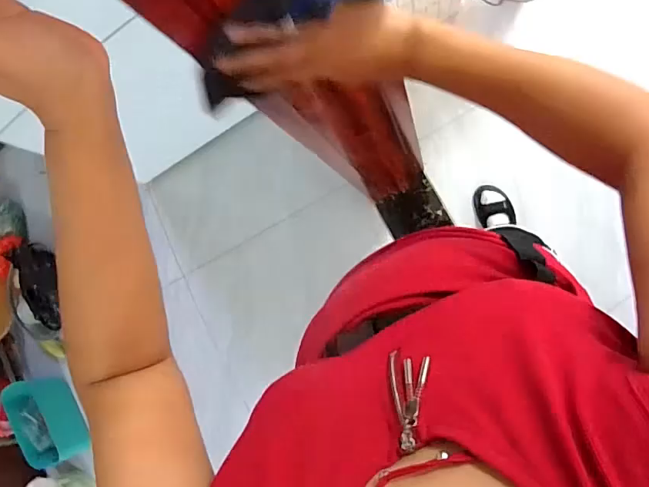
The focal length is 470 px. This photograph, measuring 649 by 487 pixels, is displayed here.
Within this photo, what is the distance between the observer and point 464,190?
1418mm

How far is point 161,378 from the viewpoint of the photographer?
1.144 feet

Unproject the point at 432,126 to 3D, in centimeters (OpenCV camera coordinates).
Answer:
(33.7, -36.0, 141.7)

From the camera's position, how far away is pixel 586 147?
31.4 centimetres

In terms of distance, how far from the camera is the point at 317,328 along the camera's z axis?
465 mm

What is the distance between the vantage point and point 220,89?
1.341 feet

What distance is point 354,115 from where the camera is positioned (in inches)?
29.40

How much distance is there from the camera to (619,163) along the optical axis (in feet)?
0.962

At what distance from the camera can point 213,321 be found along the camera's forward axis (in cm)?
151.8

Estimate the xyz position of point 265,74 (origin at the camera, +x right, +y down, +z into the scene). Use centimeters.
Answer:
(-5.4, -15.2, 40.9)

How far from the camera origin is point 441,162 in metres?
1.424
